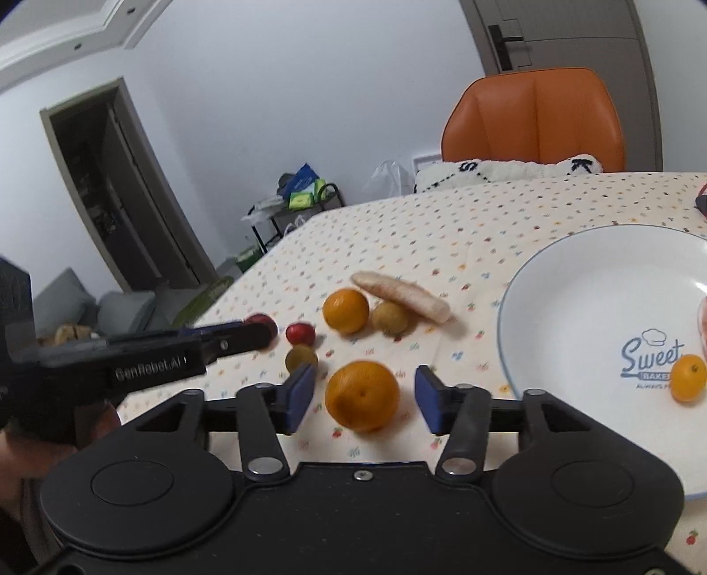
Has the white plate near (587,304) got more than 4 inches of space between it and the camera?
yep

Has the orange near (363,394) got more than 10 inches of space between it and the camera?
nope

Has point (181,51) got more than 130 inches of space between it and the camera?
nope

Has point (140,326) got more than 100 inches of space between it and the camera?
nope

